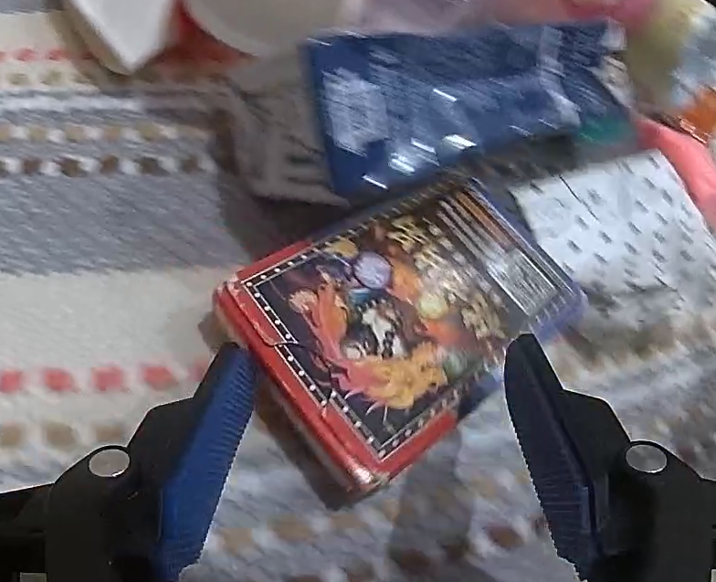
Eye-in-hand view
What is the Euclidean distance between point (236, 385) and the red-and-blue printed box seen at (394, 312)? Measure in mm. About 48 millimeters
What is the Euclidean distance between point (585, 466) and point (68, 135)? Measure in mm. About 174 millimeters
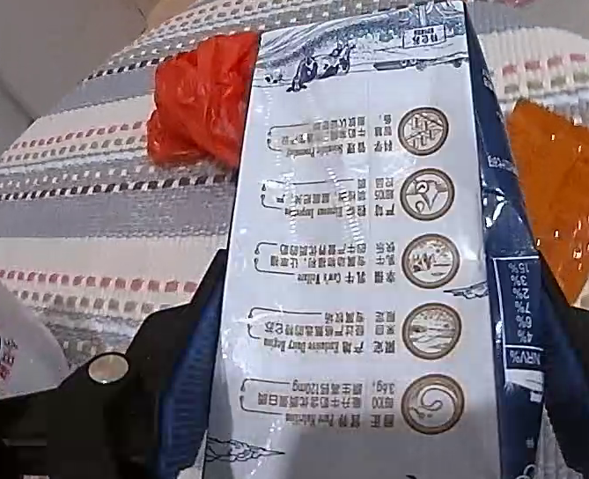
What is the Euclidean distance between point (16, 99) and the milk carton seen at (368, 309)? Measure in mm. About 1847 millimeters
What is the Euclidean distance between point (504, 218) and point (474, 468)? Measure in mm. About 48 millimeters
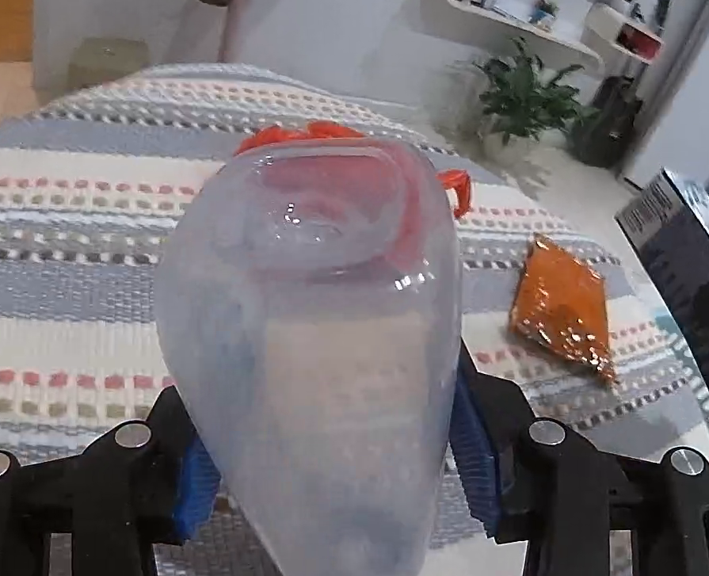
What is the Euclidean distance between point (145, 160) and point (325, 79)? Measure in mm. About 1659 millimeters
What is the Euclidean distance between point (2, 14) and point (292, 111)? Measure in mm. About 2479 millimeters
